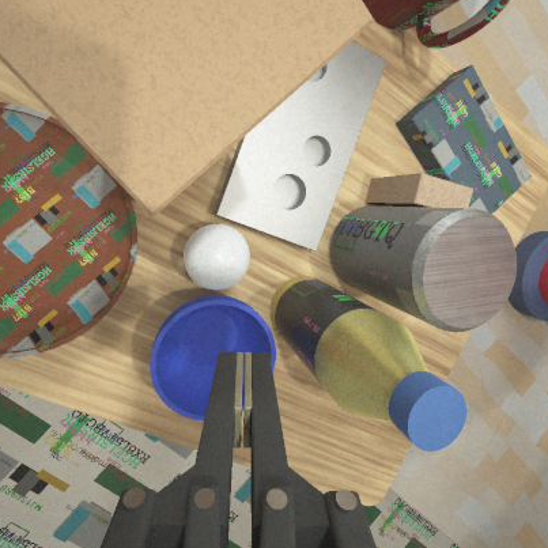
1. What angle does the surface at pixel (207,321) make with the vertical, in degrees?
90
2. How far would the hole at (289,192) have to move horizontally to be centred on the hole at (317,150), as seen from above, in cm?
3.8
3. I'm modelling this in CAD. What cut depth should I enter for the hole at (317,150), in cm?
1.1
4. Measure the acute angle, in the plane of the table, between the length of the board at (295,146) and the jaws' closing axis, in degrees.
71
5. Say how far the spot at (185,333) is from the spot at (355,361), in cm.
14.4
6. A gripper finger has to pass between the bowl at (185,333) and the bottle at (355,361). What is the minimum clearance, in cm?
1.0
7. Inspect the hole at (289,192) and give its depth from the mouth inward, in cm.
1.3
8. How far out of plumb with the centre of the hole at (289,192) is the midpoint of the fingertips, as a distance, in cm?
9.5
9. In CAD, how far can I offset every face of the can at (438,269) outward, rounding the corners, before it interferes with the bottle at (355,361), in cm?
1.3
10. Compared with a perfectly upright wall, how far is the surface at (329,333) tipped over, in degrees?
0
